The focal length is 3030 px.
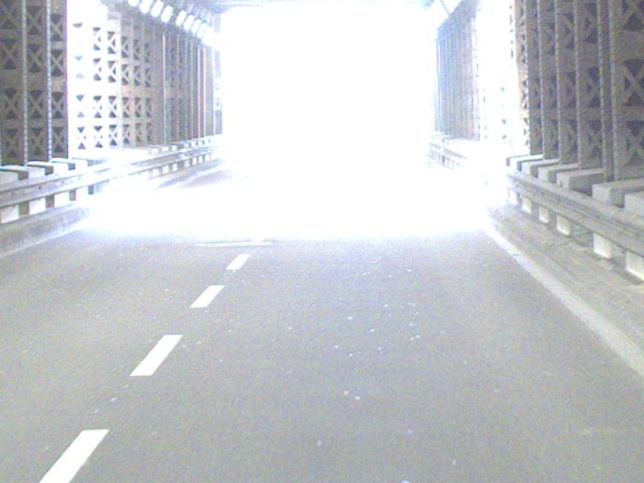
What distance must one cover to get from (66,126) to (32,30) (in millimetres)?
3770

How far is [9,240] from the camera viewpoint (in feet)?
110

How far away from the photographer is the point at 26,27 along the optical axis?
4129 centimetres

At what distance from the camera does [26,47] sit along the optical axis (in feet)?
146

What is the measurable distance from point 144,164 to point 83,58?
5.35 m

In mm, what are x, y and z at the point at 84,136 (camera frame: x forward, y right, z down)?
(51683, -4045, -1789)

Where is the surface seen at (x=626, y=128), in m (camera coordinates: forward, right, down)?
(34.28, 3.46, -1.28)

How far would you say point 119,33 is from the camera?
55861 millimetres

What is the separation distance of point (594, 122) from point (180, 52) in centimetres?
3635

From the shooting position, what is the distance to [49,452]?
13.7 meters

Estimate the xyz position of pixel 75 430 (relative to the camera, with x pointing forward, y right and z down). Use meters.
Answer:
(14.45, -1.17, 0.89)

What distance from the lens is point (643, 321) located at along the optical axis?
20.7 meters

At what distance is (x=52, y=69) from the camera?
147 feet

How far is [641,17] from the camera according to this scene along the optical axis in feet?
95.2

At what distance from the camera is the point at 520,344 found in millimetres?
19506
